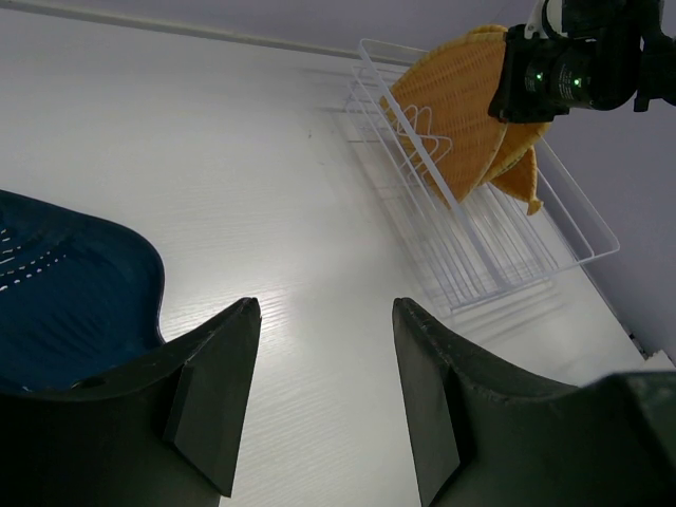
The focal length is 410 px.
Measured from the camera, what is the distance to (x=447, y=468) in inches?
3.00

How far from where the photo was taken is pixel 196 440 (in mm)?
86

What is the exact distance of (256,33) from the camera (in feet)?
2.226

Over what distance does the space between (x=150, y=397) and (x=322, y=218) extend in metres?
0.470

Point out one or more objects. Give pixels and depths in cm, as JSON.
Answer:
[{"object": "dark blue plate", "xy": [63, 286], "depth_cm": 34.1}, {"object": "dish rack", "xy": [496, 248], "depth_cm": 67.0}]

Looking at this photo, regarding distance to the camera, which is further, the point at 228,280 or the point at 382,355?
the point at 382,355

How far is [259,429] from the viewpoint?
368 millimetres

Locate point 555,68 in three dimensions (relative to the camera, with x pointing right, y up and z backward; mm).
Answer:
(201, 180, -384)

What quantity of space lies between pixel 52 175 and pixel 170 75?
219 millimetres

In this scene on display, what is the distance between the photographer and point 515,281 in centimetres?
65.0

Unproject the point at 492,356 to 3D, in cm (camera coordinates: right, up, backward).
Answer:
(3.3, -2.1, -9.1)

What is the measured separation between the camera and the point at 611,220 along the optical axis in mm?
764

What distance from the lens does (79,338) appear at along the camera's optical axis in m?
0.329

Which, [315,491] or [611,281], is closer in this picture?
[315,491]

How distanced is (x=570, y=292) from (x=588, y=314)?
0.152 feet

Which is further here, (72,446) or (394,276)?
(394,276)

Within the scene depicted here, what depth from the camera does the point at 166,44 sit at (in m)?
0.562

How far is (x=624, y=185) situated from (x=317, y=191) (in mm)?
576
